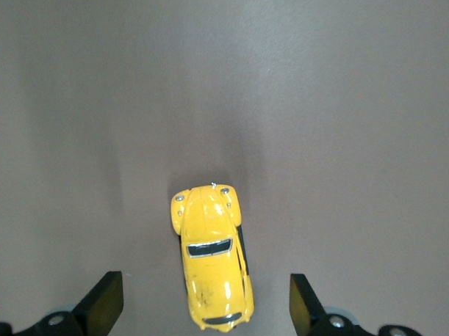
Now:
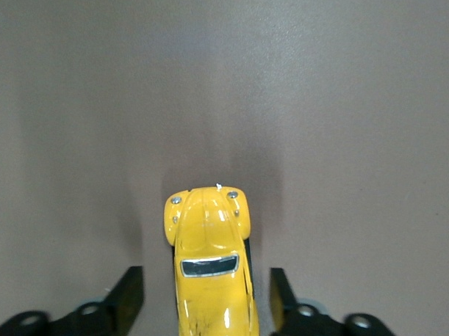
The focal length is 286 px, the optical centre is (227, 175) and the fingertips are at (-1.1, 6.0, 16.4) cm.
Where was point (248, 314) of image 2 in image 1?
[243, 285]
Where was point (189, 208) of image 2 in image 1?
[190, 204]
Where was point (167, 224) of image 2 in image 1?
[174, 218]
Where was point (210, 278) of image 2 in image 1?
[210, 257]
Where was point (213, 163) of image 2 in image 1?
[206, 164]
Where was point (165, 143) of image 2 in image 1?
[164, 148]
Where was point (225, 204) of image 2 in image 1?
[219, 199]
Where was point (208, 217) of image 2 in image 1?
[206, 210]
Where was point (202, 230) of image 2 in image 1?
[202, 221]
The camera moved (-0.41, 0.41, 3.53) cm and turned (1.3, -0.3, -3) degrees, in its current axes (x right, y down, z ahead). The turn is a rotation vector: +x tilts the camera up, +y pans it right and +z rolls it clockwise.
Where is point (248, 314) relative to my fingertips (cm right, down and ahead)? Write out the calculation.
Same point in image 1: (243, 285)
Lens distortion: small
Corrected for the turn = (243, 285) rotated by (-1.3, 0.3, 3) degrees = (239, 293)
Disparity in y = 293 − 314 = -21 px
Pixels from centre = 293 − 175 = 118 px
Depth = (focal length × move down − pixels from centre × move ahead) ÷ disparity = (286 × 0.41 − 118 × 3.53) ÷ (-21) = (117.26 − 416.54) ÷ (-21) = -299.28 ÷ (-21) = 14.3 cm
Right of the camera = (x − centre x) × depth ÷ focal length = (248 − 227) × 14.3 ÷ 286 = 1.1 cm
Down from the camera = (y − centre y) × depth ÷ focal length = (314 − 175) × 14.3 ÷ 286 = 7.0 cm
From the fingertips = (right, down, depth) − fingertips = (1.1, 7.0, 14.3) − (-1.1, 6.0, 16.4) = (2.2, 1.0, -2.1) cm
Between the fingers? maybe
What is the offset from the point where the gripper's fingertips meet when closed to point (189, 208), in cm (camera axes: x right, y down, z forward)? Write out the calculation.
Same point in image 1: (190, 204)
Lens distortion: small
Corrected for the turn = (190, 204) rotated by (-1.3, 0.3, 3) degrees = (190, 209)
Disparity in x = 190 − 189 = 1 px, too small to triangulate
Depth by eye ≈ 14.9 cm
Right of the camera = (x − centre x) × depth ÷ focal length = (189 − 227) × 14.9 ÷ 286 = -2.0 cm
Down from the camera = (y − centre y) × depth ÷ focal length = (208 − 175) × 14.9 ÷ 286 = 1.7 cm
From the fingertips = (right, down, depth) − fingertips = (-2.0, 1.7, 14.9) − (-1.1, 6.0, 16.4) = (-0.9, -4.3, -1.5) cm
Between the fingers? no
